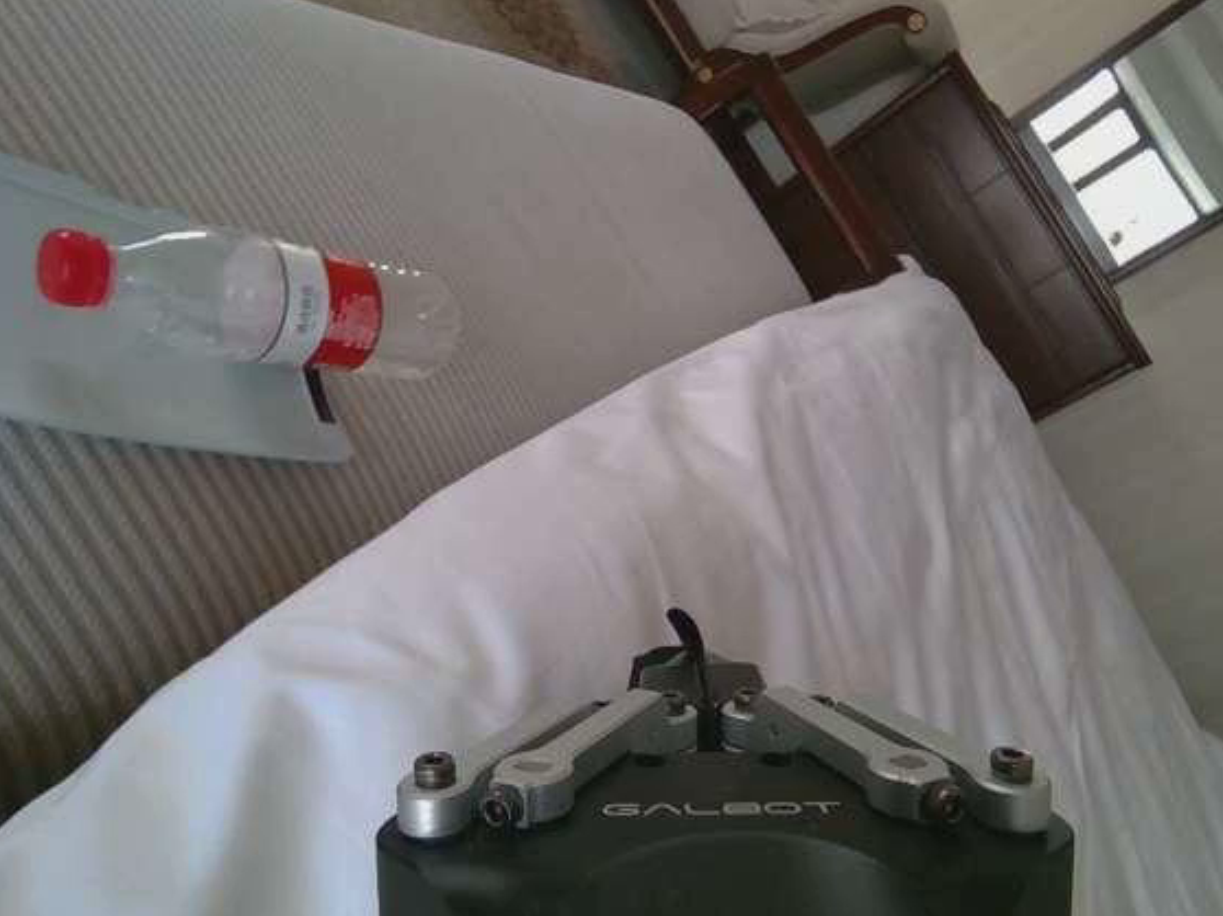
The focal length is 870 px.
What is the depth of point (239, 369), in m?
0.433
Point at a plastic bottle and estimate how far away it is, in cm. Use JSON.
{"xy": [222, 294], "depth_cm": 40.2}
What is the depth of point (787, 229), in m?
3.018
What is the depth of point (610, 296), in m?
0.849
